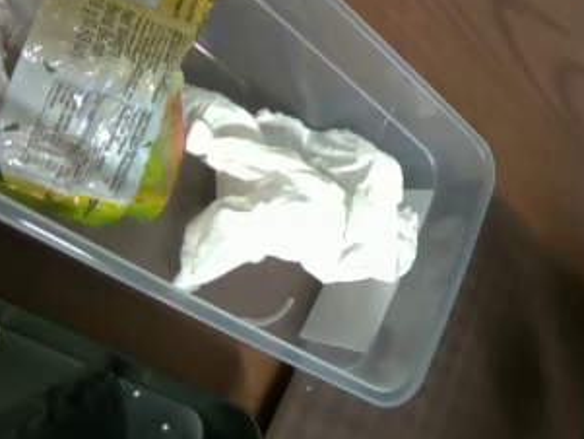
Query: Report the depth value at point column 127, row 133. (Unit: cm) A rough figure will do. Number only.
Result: 24
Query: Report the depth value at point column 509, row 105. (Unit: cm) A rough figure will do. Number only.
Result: 45
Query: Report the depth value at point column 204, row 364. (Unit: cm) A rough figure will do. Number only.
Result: 33
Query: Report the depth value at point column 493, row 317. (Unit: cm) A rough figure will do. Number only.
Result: 43
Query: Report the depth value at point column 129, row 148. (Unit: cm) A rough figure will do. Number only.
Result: 24
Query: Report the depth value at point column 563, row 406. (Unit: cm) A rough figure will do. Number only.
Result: 47
